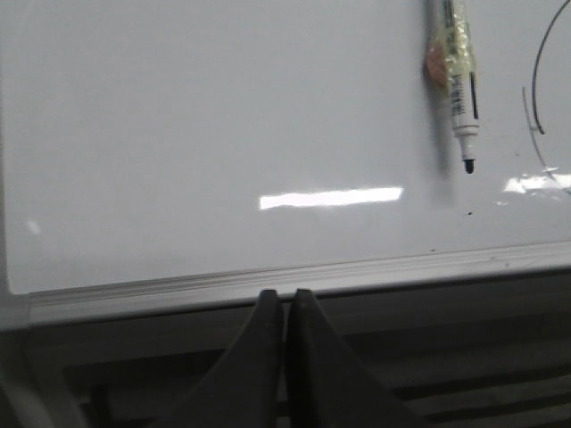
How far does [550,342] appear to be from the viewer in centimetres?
35.5

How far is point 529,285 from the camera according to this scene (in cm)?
28.8

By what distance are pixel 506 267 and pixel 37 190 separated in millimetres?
285

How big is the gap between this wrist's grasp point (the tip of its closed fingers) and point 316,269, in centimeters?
15.4

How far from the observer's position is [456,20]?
261mm

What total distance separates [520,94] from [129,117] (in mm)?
248

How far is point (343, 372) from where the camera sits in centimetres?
7.6

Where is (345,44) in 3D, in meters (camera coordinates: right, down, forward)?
(0.038, -0.097, 0.282)

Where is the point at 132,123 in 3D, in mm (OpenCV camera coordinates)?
(-93, -44, 267)

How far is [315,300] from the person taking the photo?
10.4cm

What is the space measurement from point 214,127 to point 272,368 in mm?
210

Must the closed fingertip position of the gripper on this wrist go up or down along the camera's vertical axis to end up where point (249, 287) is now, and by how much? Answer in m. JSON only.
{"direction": "down", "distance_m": 0.022}

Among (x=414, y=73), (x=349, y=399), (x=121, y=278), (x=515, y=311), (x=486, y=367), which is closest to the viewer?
(x=349, y=399)

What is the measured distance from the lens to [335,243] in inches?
10.72

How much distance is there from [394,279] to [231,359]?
20.7 centimetres

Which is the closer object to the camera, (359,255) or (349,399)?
(349,399)

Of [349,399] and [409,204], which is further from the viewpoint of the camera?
[409,204]

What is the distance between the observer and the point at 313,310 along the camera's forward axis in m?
0.10

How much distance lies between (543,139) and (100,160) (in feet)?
0.91

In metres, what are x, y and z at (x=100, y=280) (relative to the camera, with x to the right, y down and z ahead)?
(-0.109, 0.049, 0.259)

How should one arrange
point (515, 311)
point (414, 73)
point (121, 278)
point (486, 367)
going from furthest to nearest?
1. point (486, 367)
2. point (515, 311)
3. point (414, 73)
4. point (121, 278)

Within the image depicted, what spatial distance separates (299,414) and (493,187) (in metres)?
0.24

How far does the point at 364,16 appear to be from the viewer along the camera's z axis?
0.932ft

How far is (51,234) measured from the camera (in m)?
0.26

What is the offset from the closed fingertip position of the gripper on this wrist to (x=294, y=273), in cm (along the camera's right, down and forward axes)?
(0.6, 1.4, 15.1)

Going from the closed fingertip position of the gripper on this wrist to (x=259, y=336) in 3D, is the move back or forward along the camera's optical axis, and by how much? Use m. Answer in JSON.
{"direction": "back", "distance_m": 0.029}

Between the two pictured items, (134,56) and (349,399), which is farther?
(134,56)
